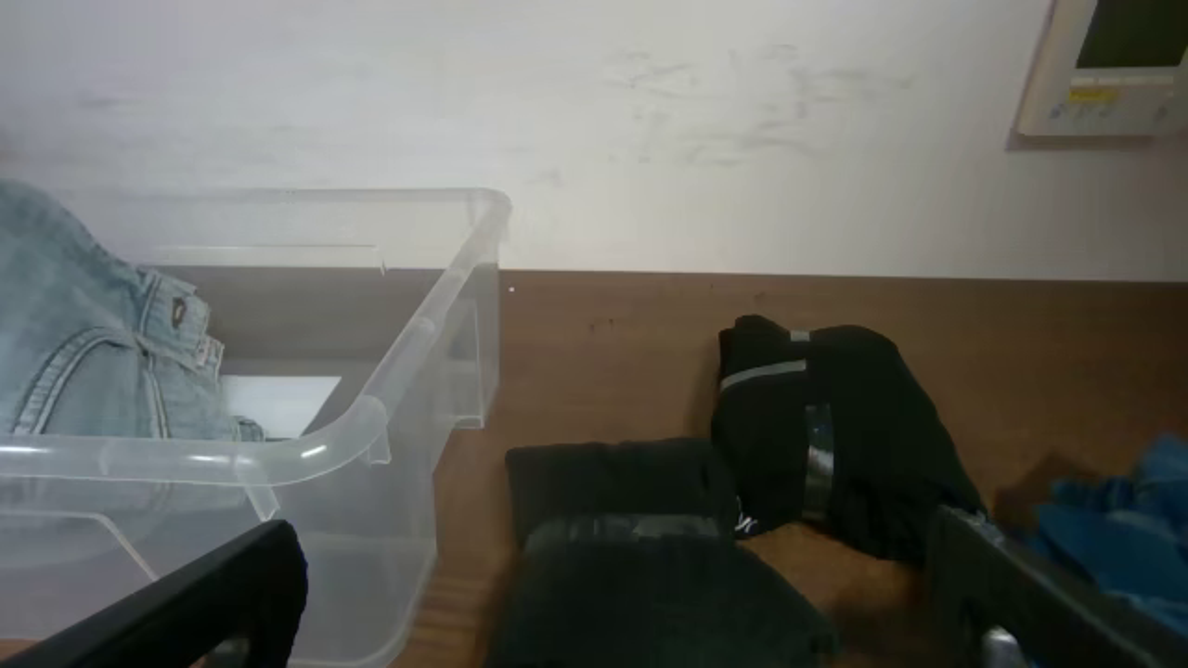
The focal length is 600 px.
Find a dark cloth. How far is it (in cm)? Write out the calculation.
Pixel: (897, 475)
Edges: (713, 426), (954, 452)
Size in pixels = sqrt((954 - 713)^2 + (452 - 426)^2) = 242 px
Actual size: about 12.3 cm
Distance = focal length * actual size / size in pixels = 600 * 12.3 / 242 = 30.5 cm
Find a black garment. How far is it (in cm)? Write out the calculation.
Pixel: (665, 602)
Edges: (507, 602), (806, 602)
Size in pixels = 806 - 507 = 299 px
Actual size: about 12.3 cm
Distance = focal length * actual size / size in pixels = 600 * 12.3 / 299 = 24.7 cm
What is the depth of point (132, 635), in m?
0.063
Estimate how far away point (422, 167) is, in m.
0.591
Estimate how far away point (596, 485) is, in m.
0.304
